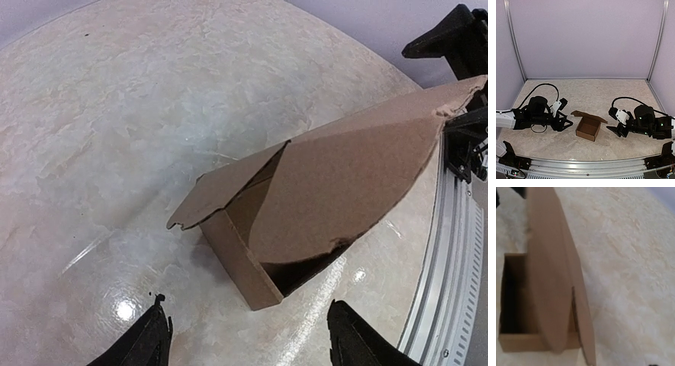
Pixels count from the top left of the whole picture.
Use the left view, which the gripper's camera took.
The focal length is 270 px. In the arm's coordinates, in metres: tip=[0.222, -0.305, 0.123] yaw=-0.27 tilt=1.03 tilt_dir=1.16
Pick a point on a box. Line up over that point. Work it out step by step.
Box: at (251, 267)
Spot straight below the gripper: (213, 325)
Offset right in the picture ≈ 0.018 m
Offset up in the picture ≈ 0.037 m
Picture right, in the arm's axes = (cos(yaw), sin(yaw)) = (cos(-0.27), sin(-0.27)) = (0.964, -0.267)
Picture up, in the arm's axes = (-sin(yaw), cos(yaw)) = (0.267, 0.964)
Move = offset right × picture right + offset up × picture up = 0.018 × (0.964, -0.267) + 0.037 × (0.267, 0.964) = (0.027, 0.031) m
Target = tip + move = (0.222, -0.305) + (0.027, 0.031) = (0.249, -0.274) m
Distance to move = √(0.027² + 0.031²) = 0.041 m
Already lined up (within 0.02 m)? 0.041 ≥ 0.02, so no
